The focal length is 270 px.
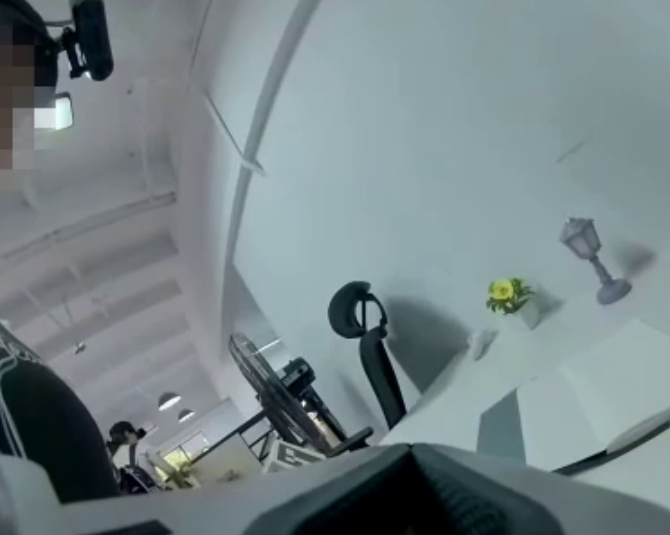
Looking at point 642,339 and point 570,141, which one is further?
point 570,141

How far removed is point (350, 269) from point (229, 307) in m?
2.06

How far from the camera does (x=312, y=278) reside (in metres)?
1.38

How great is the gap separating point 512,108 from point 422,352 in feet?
2.78

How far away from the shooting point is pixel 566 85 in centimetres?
39.6

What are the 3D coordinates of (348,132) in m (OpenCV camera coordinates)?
(0.030, -0.468, 0.923)

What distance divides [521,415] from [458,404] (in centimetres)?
21.6

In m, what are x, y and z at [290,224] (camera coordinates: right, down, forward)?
(-0.218, -0.211, 1.379)

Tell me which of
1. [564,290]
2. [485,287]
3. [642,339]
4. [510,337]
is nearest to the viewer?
[642,339]

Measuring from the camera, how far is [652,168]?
298 mm

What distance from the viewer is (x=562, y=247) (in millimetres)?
494

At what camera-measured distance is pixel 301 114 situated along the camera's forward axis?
1.08 m

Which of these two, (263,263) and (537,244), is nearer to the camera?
(537,244)

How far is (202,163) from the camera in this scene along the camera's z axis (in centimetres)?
195.8

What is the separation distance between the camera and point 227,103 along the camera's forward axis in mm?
1443

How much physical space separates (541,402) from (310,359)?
62.69 inches

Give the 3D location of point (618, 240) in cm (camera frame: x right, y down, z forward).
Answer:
(60.0, -8.2, 38.7)

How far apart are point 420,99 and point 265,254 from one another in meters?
1.27

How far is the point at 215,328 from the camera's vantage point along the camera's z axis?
3492 mm

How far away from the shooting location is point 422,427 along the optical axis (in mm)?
492

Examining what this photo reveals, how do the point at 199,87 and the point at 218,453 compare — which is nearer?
the point at 199,87

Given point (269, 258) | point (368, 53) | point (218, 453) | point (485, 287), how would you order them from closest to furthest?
point (485, 287), point (368, 53), point (269, 258), point (218, 453)

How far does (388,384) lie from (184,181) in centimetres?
258.4
